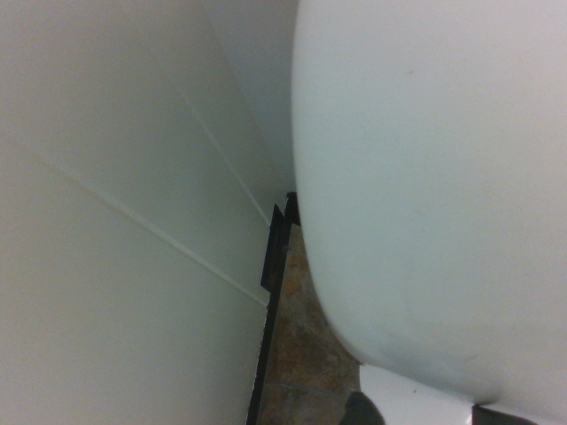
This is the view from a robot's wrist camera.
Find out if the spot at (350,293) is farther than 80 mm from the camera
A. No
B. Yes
B
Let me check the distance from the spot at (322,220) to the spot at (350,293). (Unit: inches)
0.9 in
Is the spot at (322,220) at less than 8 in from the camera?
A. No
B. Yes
B
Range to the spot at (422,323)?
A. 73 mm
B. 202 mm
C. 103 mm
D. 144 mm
D
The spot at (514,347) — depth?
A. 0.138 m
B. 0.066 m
A
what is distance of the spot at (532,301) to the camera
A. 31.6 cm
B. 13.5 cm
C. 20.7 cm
B
